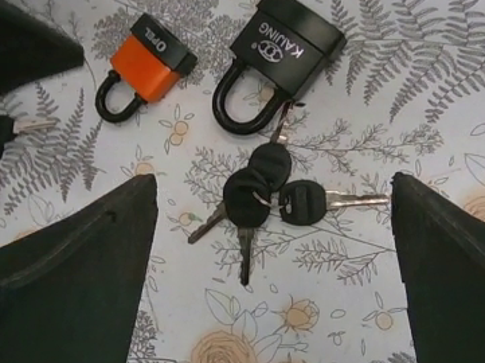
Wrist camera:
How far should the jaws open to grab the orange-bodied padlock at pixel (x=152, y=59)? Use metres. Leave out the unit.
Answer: 0.042
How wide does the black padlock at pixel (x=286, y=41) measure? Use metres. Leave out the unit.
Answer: 0.053
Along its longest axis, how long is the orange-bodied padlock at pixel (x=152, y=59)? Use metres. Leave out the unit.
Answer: 0.074
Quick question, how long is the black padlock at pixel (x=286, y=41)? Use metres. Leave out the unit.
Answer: 0.088
